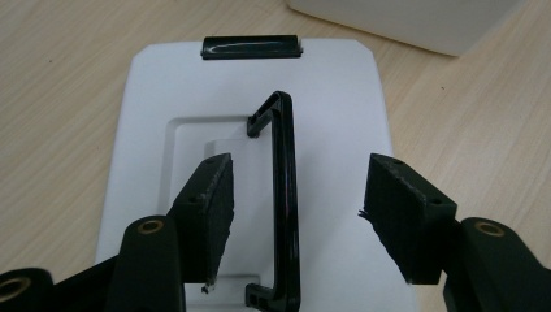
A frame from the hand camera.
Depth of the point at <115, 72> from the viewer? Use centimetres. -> 22.5
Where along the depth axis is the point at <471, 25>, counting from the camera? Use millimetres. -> 190
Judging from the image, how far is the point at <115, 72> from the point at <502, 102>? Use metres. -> 0.303
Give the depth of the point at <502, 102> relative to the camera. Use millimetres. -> 213
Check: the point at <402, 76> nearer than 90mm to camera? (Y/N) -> N
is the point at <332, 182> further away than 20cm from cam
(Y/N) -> N
